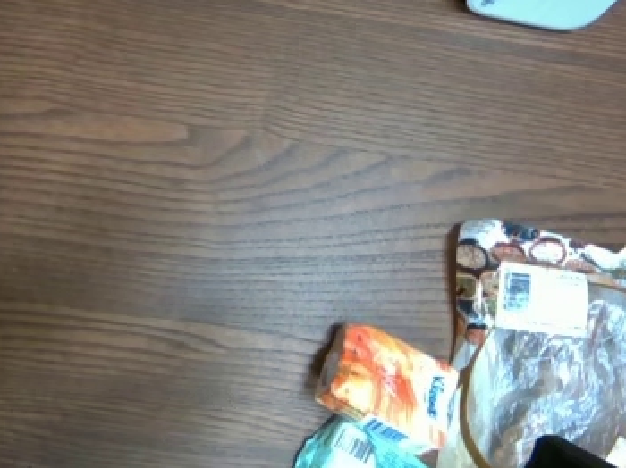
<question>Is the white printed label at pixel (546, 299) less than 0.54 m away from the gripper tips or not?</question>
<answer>Yes</answer>
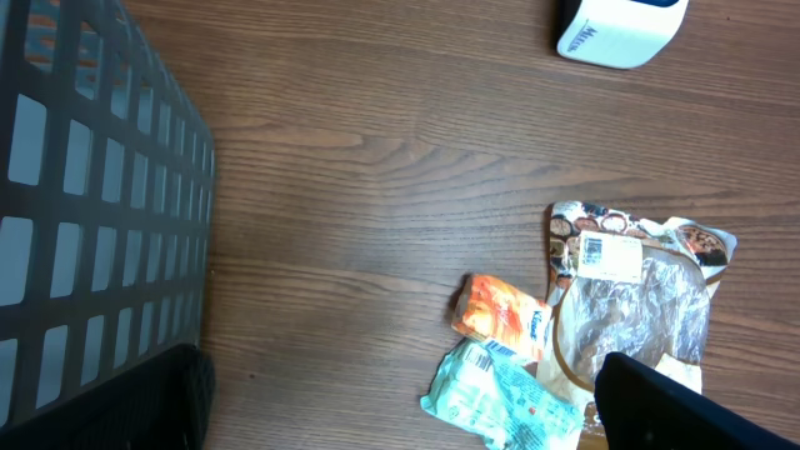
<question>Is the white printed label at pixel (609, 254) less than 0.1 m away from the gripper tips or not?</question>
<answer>No</answer>
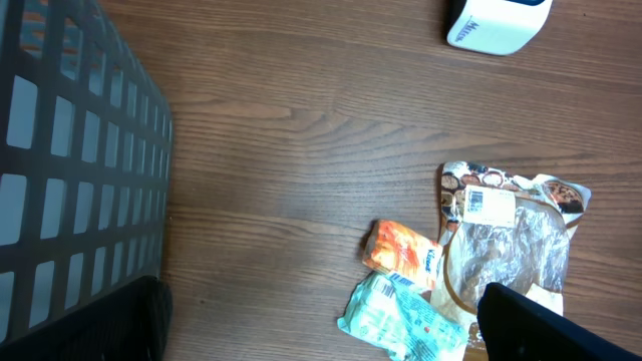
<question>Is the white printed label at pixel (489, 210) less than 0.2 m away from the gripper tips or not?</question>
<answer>No</answer>
